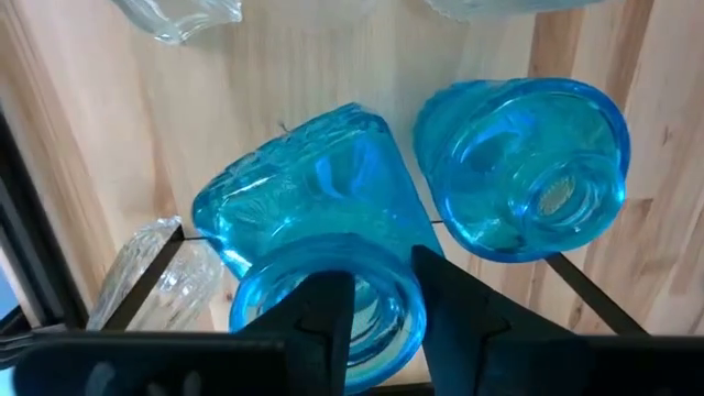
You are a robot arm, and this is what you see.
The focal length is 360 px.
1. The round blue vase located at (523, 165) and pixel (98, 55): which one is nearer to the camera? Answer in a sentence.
It's the round blue vase located at (523, 165).
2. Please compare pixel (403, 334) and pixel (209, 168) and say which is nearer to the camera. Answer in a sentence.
That's pixel (403, 334).
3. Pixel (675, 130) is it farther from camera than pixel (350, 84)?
Yes
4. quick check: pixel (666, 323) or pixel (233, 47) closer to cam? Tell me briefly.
Pixel (233, 47), it seems.
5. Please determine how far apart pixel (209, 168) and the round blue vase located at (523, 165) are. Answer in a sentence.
I'd say 15.6 centimeters.
